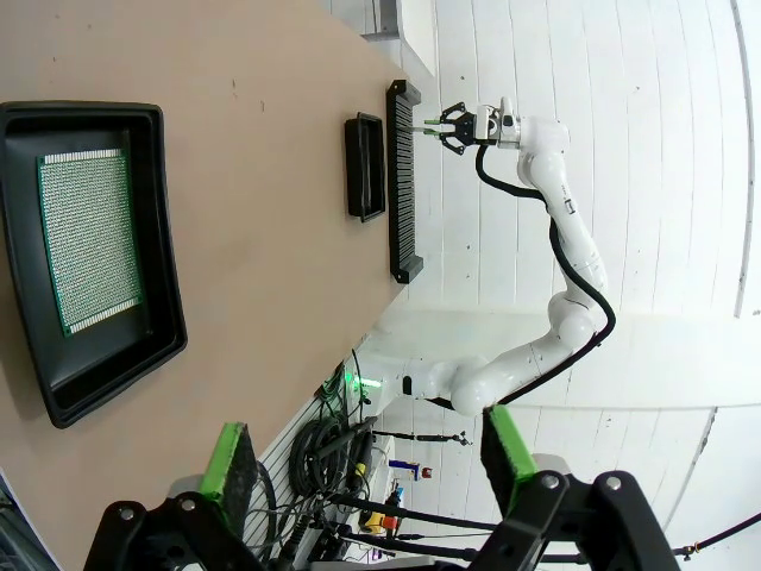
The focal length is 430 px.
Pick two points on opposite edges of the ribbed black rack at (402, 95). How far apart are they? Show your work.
Real size ≈ 48.4 cm
Opposite edges: (403, 80), (406, 283)
Size in the image = sqrt((406 - 403)^2 + (283 - 80)^2) = 203 px
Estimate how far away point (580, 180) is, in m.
1.918
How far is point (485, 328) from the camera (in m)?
2.194
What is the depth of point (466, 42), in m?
1.902
